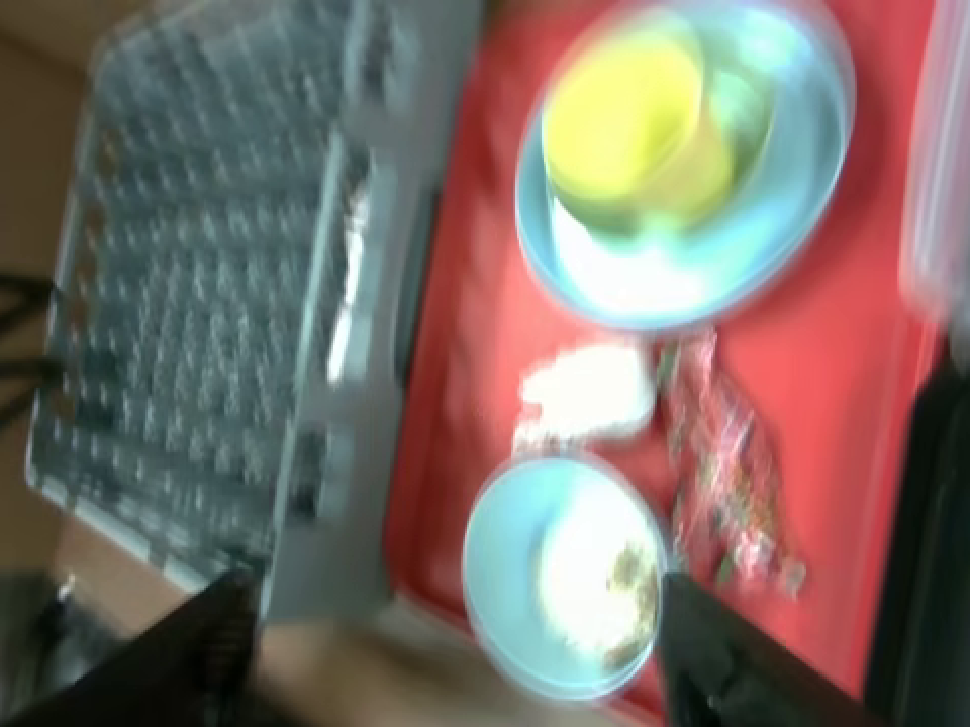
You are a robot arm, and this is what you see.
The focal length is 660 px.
### The bowl at pixel (x=564, y=576) left of the gripper?
No.

### Compute the distance along the gripper's forward axis from the finger tips to the bowl at pixel (x=564, y=576). A rough figure will do.
About 213 mm.

